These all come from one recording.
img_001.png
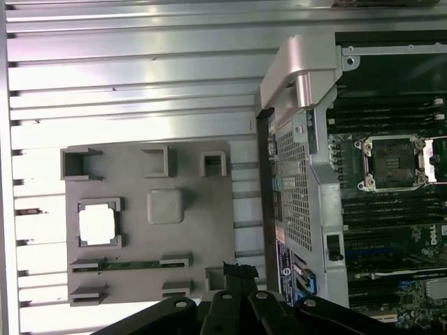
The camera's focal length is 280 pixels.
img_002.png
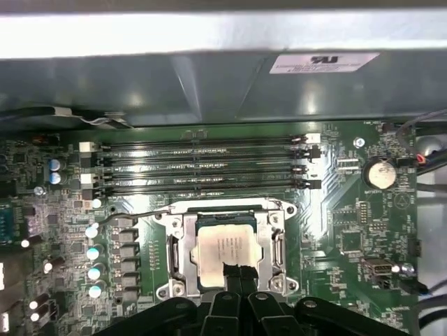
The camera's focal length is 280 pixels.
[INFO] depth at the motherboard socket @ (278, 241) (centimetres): 19.7
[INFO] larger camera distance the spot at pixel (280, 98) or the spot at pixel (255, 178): spot at pixel (255, 178)
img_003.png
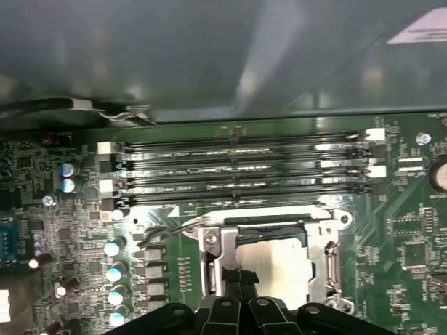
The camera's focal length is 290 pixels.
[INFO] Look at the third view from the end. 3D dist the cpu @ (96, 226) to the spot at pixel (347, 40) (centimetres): 33.5
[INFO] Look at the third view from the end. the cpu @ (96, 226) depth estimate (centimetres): 34.6
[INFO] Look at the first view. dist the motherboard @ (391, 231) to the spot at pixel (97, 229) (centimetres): 38.4
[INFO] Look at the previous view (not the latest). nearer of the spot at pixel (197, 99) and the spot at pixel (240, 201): spot at pixel (197, 99)
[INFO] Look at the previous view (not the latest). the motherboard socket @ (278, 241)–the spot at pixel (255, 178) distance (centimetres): 4.8
